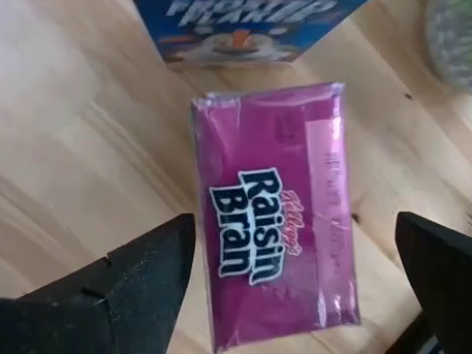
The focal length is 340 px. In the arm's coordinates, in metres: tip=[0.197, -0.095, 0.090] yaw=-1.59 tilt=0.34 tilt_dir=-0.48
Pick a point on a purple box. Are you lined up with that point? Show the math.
Purple box: pixel (277, 215)
Spot straight below the gripper: (300, 225)
Gap right in the image ≈ -0.011 m
Gap up in the image ≈ 0.008 m
Image right, in the arm's axes = (cos(yaw), sin(yaw)) = (cos(-1.59), sin(-1.59)) = (-0.019, -1.000)
Image up, in the arm's axes = (-sin(yaw), cos(yaw)) = (1.000, -0.019)
Move = gap right * image right + gap up * image up = -0.011 * (-0.019, -1.000) + 0.008 * (1.000, -0.019) = (0.008, 0.011) m
Target = tip + move = (0.197, -0.095) + (0.008, 0.011) = (0.205, -0.084) m
Length of the move = sqrt(0.008^2 + 0.011^2) = 0.014 m
Lined up (within 0.02 m)? 0.014 < 0.02, so yes
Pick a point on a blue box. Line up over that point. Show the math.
Blue box: pixel (242, 14)
Spot straight below the gripper: (300, 225)
Gap right in the image ≈ -0.018 m
Gap up in the image ≈ 0.070 m
Image right, in the arm's axes = (cos(yaw), sin(yaw)) = (cos(-1.59), sin(-1.59)) = (-0.019, -1.000)
Image up, in the arm's axes = (-sin(yaw), cos(yaw)) = (1.000, -0.019)
Move = gap right * image right + gap up * image up = -0.018 * (-0.019, -1.000) + 0.070 * (1.000, -0.019) = (0.070, 0.017) m
Target = tip + move = (0.197, -0.095) + (0.070, 0.017) = (0.267, -0.078) m
Length of the move = sqrt(0.070^2 + 0.017^2) = 0.072 m
Lined up to begin with (within 0.02 m)? 0.072 >= 0.02, so no
